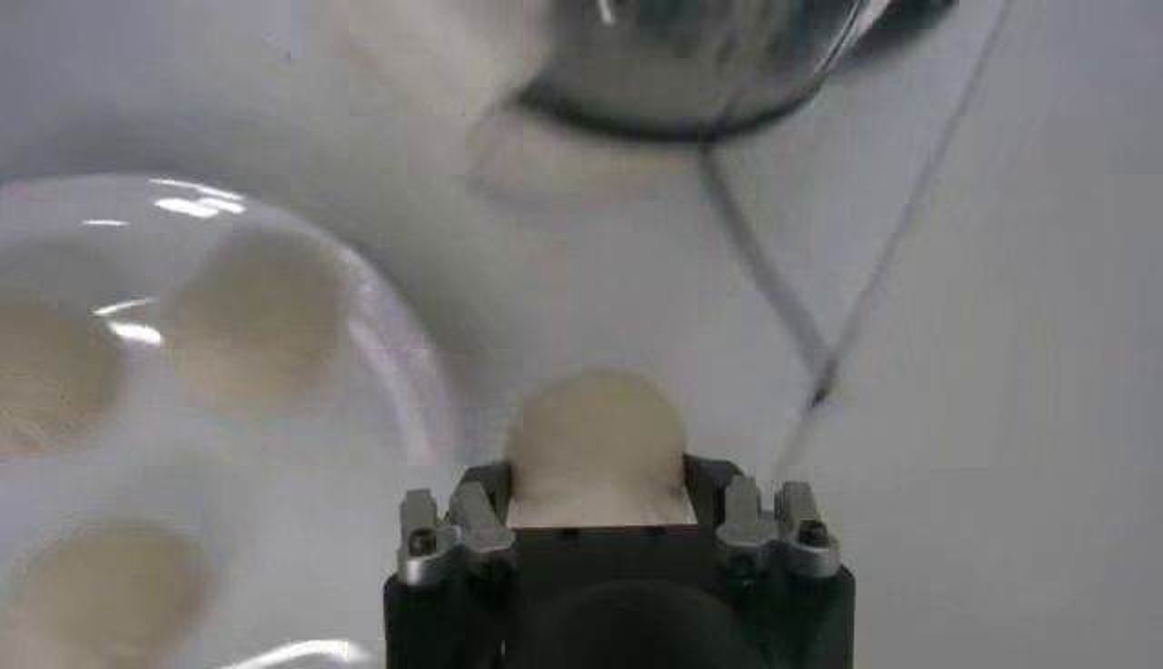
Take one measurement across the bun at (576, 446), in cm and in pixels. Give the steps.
True span ≈ 6.7 cm
Endpoints: (512, 448), (684, 445)
Apparent span = √((684 − 512)² + (448 − 445)²) = 172 px
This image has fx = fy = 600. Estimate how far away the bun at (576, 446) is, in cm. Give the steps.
Distance = focal length × true span ÷ apparent span = 600 × 6.7 ÷ 172 = 23.4 cm
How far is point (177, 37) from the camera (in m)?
0.333
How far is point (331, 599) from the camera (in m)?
0.353
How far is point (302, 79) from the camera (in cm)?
35.6
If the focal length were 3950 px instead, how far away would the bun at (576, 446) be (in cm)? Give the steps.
Distance = focal length × true span ÷ apparent span = 3950 × 6.7 ÷ 172 = 153.9 cm
